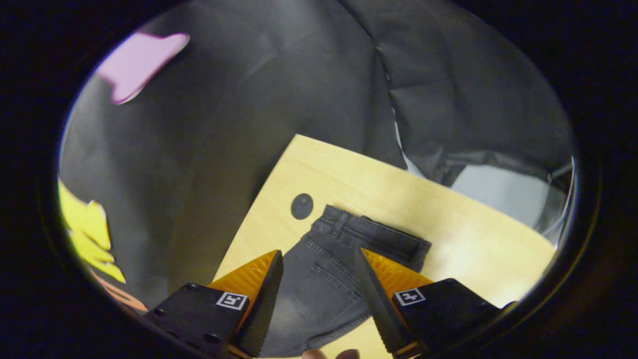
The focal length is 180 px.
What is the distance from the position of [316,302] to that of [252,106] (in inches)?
16.41

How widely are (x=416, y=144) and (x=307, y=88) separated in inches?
25.79

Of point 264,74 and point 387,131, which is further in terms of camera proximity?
point 387,131

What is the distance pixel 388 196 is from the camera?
0.246 m

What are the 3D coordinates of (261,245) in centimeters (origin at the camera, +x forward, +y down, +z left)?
(35.2, 16.9, 12.9)

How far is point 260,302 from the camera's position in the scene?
0.220 ft

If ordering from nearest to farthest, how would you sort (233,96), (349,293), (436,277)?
(436,277)
(349,293)
(233,96)

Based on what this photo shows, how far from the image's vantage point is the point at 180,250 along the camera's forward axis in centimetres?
28.7

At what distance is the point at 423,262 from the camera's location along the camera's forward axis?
0.559 ft

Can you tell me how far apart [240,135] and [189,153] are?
0.108 metres

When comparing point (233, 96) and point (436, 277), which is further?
point (233, 96)

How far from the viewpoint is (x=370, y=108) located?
1.545ft

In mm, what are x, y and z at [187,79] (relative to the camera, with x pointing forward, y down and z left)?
(181, -193, 219)

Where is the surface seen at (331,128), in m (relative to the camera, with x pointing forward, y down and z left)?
(0.437, -0.151, -0.034)

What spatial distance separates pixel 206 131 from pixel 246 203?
224 millimetres

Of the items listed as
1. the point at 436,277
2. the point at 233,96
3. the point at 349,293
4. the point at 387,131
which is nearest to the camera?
the point at 436,277

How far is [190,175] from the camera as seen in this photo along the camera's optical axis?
0.263m

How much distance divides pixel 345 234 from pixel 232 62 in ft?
1.272

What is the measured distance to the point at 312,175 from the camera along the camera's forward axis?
34.7 cm

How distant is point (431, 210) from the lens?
0.658 feet

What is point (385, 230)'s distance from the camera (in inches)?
8.59

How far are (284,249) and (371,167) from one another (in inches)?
9.38

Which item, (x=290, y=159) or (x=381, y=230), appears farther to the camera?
(x=290, y=159)
